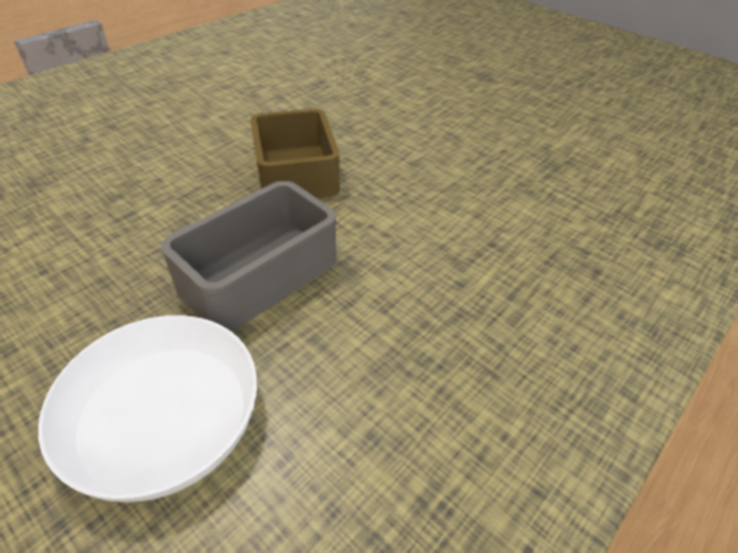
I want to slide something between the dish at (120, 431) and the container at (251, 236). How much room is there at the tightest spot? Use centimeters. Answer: 1.0
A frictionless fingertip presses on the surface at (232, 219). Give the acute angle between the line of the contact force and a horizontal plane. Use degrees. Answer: 1
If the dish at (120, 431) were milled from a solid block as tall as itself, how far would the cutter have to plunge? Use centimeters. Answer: 2.3
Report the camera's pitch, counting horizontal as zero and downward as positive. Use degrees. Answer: 46
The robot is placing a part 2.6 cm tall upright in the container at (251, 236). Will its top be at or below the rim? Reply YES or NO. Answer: YES
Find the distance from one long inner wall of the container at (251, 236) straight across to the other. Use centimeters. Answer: 5.7
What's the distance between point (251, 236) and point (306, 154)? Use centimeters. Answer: 14.1
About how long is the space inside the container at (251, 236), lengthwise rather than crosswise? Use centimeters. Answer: 10.6
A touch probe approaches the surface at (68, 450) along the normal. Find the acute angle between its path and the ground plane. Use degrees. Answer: 31
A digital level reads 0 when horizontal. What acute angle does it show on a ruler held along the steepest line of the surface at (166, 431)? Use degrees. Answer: 0
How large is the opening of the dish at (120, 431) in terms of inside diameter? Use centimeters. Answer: 11.7
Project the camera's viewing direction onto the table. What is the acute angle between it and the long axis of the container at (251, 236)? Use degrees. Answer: 43
